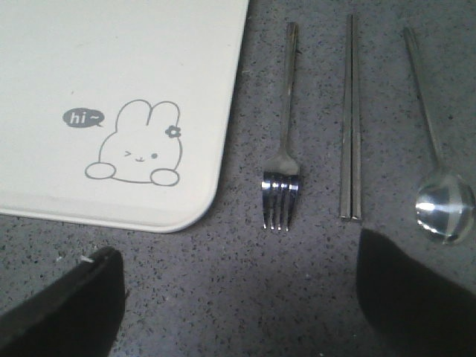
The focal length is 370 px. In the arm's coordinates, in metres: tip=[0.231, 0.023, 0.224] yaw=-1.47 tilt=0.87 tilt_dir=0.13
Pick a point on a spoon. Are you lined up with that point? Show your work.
Spoon: at (445, 204)
Where the gripper would land, going straight down: (252, 318)
Offset right in the picture ≈ 0.128 m
Offset up in the picture ≈ 0.066 m
Picture right, in the arm's axes = (cos(yaw), sin(yaw)) = (cos(-1.47), sin(-1.47)) = (0.101, -0.995)
Picture up, in the arm's axes = (-sin(yaw), cos(yaw)) = (0.995, 0.101)
Move = offset right * picture right + offset up * picture up = 0.128 * (0.101, -0.995) + 0.066 * (0.995, 0.101) = (0.079, -0.121) m
Goal = tip + move = (0.231, 0.023) + (0.079, -0.121) = (0.310, -0.098) m
Distance to move = sqrt(0.079^2 + (-0.121)^2) = 0.145 m
Lined up (within 0.02 m)? 0.145 >= 0.02, so no
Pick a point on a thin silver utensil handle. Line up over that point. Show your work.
Thin silver utensil handle: at (291, 29)
Where the gripper would land, going straight down: (252, 318)
Offset right in the picture ≈ 0.043 m
Offset up in the picture ≈ 0.230 m
Picture right, in the arm's axes = (cos(yaw), sin(yaw)) = (cos(-1.47), sin(-1.47)) = (0.101, -0.995)
Picture up, in the arm's axes = (-sin(yaw), cos(yaw)) = (0.995, 0.101)
Move = offset right * picture right + offset up * picture up = 0.043 * (0.101, -0.995) + 0.230 * (0.995, 0.101) = (0.233, -0.020) m
Goal = tip + move = (0.231, 0.023) + (0.233, -0.020) = (0.464, 0.003) m
Distance to move = sqrt(0.233^2 + (-0.020)^2) = 0.234 m
Lined up before the move (within 0.02 m)? 0.234 >= 0.02, so no
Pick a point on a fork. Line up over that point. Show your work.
Fork: at (280, 184)
Where the gripper would land, going straight down: (252, 318)
Offset right in the picture ≈ 0.023 m
Offset up in the picture ≈ 0.084 m
Picture right, in the arm's axes = (cos(yaw), sin(yaw)) = (cos(-1.47), sin(-1.47)) = (0.101, -0.995)
Picture up, in the arm's axes = (-sin(yaw), cos(yaw)) = (0.995, 0.101)
Move = offset right * picture right + offset up * picture up = 0.023 * (0.101, -0.995) + 0.084 * (0.995, 0.101) = (0.086, -0.014) m
Goal = tip + move = (0.231, 0.023) + (0.086, -0.014) = (0.317, 0.009) m
Distance to move = sqrt(0.086^2 + (-0.014)^2) = 0.087 m
Lined up before the move (within 0.02 m)? 0.087 >= 0.02, so no
